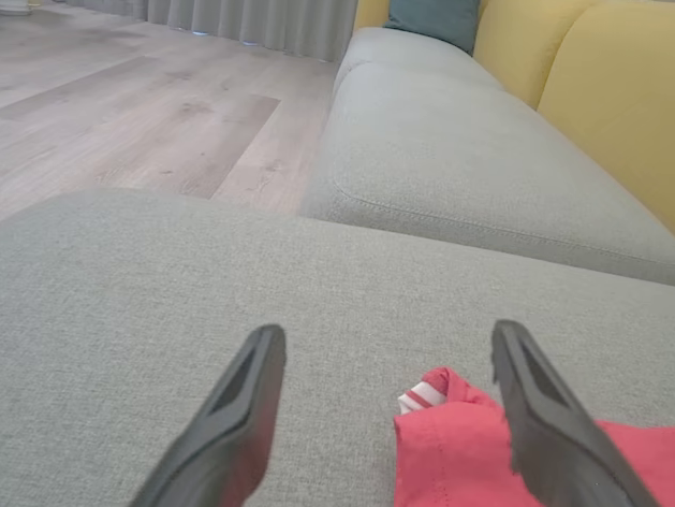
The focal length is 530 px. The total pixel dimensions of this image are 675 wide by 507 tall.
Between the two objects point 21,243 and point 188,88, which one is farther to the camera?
point 188,88

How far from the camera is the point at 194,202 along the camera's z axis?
1.668 feet

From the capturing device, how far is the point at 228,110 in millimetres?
2145

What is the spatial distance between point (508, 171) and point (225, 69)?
2.354m

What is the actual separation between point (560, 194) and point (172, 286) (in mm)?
587

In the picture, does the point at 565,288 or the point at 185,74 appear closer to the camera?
the point at 565,288

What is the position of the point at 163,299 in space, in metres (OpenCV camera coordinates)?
(-0.109, 0.029, 0.341)

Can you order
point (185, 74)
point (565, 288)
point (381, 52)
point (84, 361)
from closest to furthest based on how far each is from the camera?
point (84, 361), point (565, 288), point (381, 52), point (185, 74)

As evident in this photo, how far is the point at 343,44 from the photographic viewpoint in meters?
3.641

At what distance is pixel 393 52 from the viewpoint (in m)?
1.821

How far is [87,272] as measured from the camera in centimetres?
36.1

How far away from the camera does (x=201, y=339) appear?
0.309 metres

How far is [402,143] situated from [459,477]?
0.666 meters

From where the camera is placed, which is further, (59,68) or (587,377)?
(59,68)

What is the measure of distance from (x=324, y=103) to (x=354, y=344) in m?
2.374

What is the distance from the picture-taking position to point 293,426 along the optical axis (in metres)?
0.259

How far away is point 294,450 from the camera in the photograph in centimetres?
24.7

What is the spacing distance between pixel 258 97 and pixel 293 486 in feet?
7.733

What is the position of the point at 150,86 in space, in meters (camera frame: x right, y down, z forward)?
(-0.757, -0.679, 2.262)

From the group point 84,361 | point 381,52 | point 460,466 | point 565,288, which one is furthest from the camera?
point 381,52

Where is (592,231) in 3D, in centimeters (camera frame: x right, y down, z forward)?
(34.8, -3.1, 69.0)

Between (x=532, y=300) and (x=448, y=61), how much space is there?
1.665 m

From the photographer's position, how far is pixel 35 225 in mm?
425
